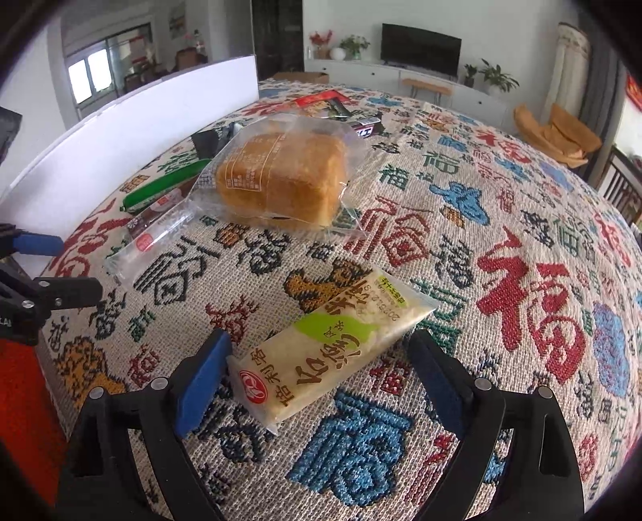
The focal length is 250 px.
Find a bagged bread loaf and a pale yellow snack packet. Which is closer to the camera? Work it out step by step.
Bagged bread loaf: at (281, 176), depth ≈ 12.6 cm
Pale yellow snack packet: at (333, 349), depth ≈ 9.5 cm
Compare the depths: 9.5 < 12.6
Closer: pale yellow snack packet
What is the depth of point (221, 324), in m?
0.121
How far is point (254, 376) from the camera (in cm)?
8.9
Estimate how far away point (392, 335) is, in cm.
10.0
